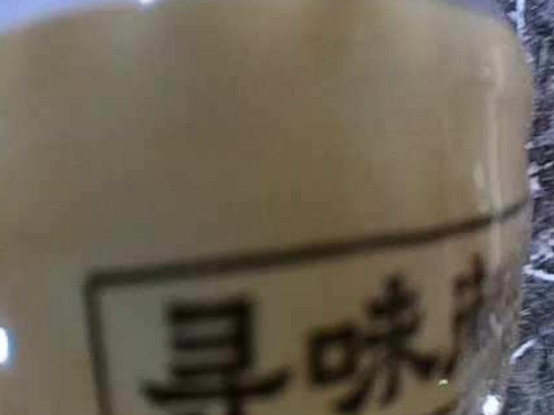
**Depth reading at point (x=542, y=255)? In inches, please.**
About 12.4 inches

**Compute the depth of point (x=503, y=414) in camera coordinates. In inches, please.**
About 12.6 inches

**How far away from the viewer does point (x=528, y=21) sit? In inches, please.**
About 13.1 inches

**Camera distance of point (x=533, y=261)? In inches, please.**
About 12.7 inches

**From where this photo was taken, how far away is point (x=540, y=411)? In inches, please.**
About 11.6 inches

